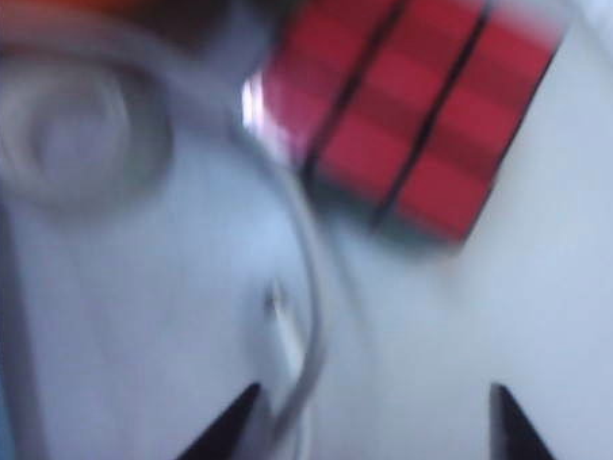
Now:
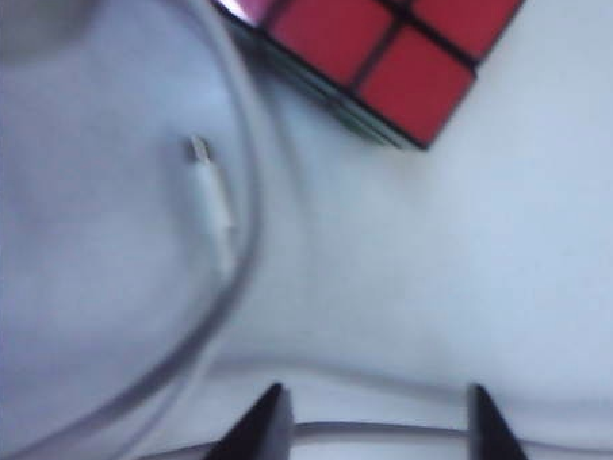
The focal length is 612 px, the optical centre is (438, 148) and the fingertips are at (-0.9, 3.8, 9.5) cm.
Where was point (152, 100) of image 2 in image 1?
[227, 247]
